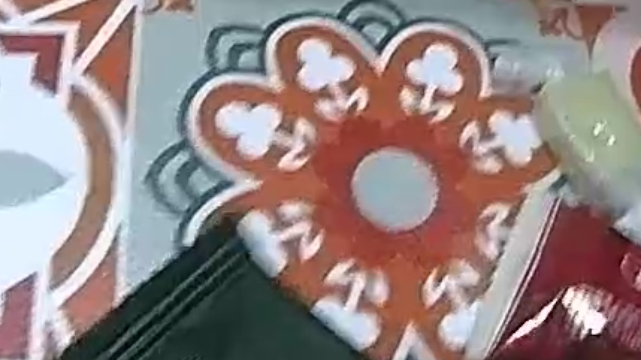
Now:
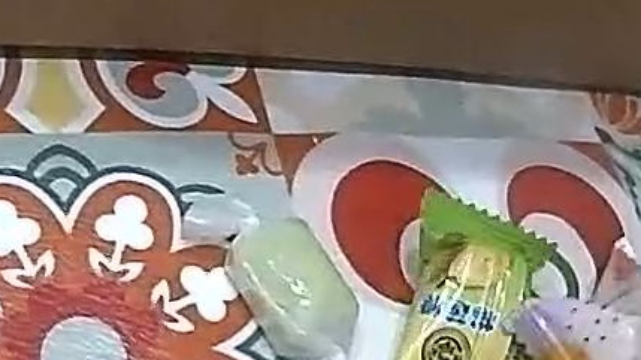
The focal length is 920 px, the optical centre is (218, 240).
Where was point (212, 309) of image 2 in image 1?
[519, 154]
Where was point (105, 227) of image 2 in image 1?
[416, 71]
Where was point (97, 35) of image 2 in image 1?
out of view
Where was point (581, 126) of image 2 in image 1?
out of view
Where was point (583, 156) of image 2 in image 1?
out of view
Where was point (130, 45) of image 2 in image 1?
out of view
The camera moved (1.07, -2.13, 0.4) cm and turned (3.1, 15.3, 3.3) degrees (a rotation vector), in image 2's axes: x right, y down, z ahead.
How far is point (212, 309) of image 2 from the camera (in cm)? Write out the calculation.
Match in image 1: (519, 154)
Lens distortion: too large to triangulate
Depth by eye ≈ 16.7 cm
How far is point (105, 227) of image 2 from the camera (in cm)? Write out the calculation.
Match in image 1: (416, 71)
Lens distortion: small
Corrected for the turn = (416, 71) rotated by (-3.1, -15.3, -3.3) degrees = (158, 121)
Parallax in y = 121 - 227 = -106 px
Pixels from centre = 121 - 240 = -119 px
Depth = (focal length · move down - pixels from centre · move ahead) / parallax = (920 · (-2.13) - (-119) · 0.4) / (-106) = (-1959.6 - (-47.6)) / (-106) = -1912 / (-106) = 18.0 cm
